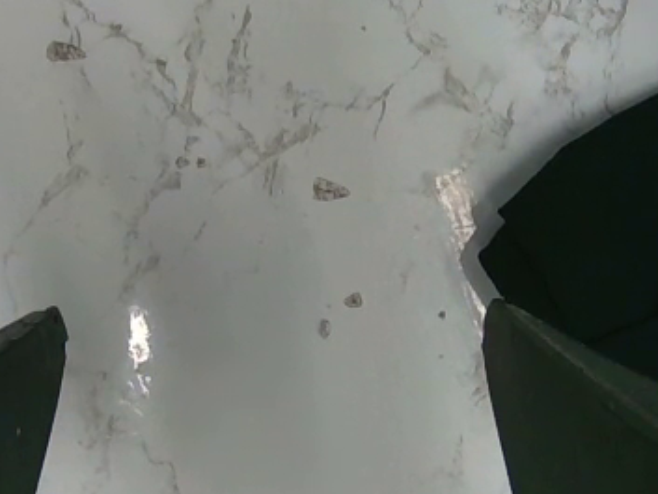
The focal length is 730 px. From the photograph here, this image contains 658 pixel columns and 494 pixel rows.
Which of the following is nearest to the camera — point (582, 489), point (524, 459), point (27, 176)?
point (582, 489)

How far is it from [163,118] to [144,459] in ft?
0.33

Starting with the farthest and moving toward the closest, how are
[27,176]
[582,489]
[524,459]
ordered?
[27,176] → [524,459] → [582,489]

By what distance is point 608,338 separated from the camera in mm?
221

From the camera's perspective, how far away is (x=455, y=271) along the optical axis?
22.4cm

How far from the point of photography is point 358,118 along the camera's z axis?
0.22 metres

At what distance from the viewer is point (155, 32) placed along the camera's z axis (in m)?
0.20

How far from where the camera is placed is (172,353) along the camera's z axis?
0.21 m

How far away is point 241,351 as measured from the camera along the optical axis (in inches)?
8.48

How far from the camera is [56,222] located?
0.671ft

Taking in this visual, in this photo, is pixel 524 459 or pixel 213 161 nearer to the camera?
pixel 524 459

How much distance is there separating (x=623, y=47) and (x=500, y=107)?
0.04m

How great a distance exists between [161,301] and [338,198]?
0.06 m

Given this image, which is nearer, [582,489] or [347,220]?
[582,489]

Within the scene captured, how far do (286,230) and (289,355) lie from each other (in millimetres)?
37

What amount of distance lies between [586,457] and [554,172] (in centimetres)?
12.7

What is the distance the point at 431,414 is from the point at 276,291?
61 millimetres

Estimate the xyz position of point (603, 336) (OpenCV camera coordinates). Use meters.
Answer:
(0.080, 0.026, 0.221)

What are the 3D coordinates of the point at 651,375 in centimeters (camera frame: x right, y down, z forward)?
(9.6, 3.8, 22.5)

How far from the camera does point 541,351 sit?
120mm

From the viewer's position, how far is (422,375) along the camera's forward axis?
0.23m

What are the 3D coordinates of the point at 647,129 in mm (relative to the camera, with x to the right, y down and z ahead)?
(94, -35, 222)

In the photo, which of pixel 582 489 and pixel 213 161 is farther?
pixel 213 161
